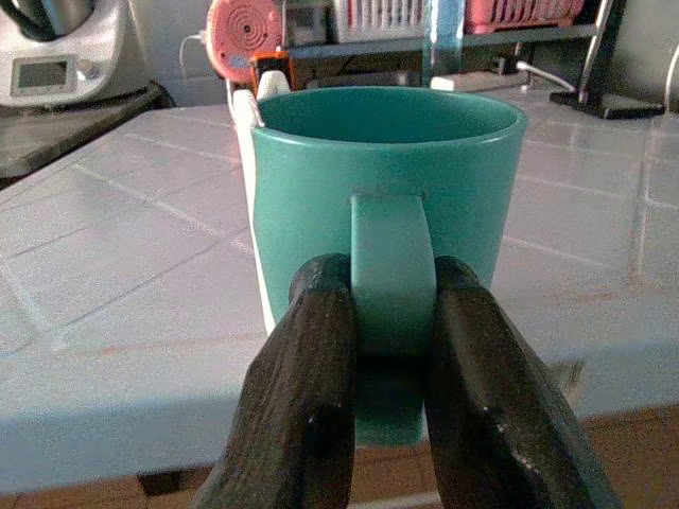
Measured from the camera, the spot at pixel (72, 198) is 0.392 m away.
The segment joining the spot at pixel (602, 413) and the mug at (386, 200) has a length of 0.167 m.
Comparing the mug at (386, 200) and the spot at pixel (342, 366), the smaller distance from the camera belongs to the spot at pixel (342, 366).
The extra depth of the spot at pixel (96, 54) over the spot at pixel (602, 413) is 0.648 m.
Measured point to point, the spot at pixel (122, 275) and the spot at pixel (342, 366) are 0.232 m apart.
